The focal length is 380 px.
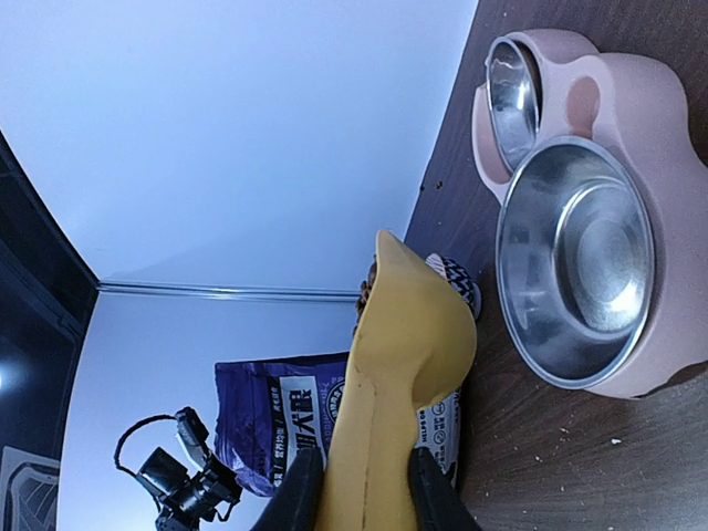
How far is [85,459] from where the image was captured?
2.415 ft

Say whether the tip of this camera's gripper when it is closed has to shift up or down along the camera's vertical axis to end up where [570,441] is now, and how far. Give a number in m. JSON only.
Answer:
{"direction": "down", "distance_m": 0.085}

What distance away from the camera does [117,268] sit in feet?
3.279

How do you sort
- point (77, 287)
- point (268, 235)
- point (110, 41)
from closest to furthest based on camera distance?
1. point (110, 41)
2. point (268, 235)
3. point (77, 287)

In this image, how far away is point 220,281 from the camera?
1065 millimetres

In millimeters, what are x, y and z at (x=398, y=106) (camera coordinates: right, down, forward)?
(66, -266, 601)

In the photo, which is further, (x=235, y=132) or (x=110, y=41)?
(x=235, y=132)

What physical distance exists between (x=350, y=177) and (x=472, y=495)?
23.50 inches

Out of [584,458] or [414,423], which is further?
[584,458]

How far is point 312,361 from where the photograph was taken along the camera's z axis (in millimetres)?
428

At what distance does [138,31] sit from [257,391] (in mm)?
569

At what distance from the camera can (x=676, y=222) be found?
0.122 m

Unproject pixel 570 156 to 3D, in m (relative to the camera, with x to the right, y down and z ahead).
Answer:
(0.119, -0.060, 0.183)

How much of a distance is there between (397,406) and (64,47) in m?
0.751

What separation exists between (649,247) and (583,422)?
169mm

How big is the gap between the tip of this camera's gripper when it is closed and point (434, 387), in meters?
0.036

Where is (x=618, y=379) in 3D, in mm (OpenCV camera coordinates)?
(127, 57, 147)

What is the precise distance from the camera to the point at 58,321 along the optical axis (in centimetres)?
225.5

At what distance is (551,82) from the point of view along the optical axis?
0.202 metres

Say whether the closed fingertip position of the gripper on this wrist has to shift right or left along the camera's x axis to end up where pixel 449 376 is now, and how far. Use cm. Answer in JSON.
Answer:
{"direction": "right", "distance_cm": 2.9}

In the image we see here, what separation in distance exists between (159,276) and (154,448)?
1.679 feet

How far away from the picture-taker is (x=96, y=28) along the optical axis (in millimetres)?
426

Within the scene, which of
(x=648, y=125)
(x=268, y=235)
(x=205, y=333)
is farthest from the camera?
(x=205, y=333)

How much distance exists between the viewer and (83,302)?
2.614m

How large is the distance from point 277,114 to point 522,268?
0.518m

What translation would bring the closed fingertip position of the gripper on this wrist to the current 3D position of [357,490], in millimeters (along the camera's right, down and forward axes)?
(-2, -5, -20)

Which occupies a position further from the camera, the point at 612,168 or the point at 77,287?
the point at 77,287
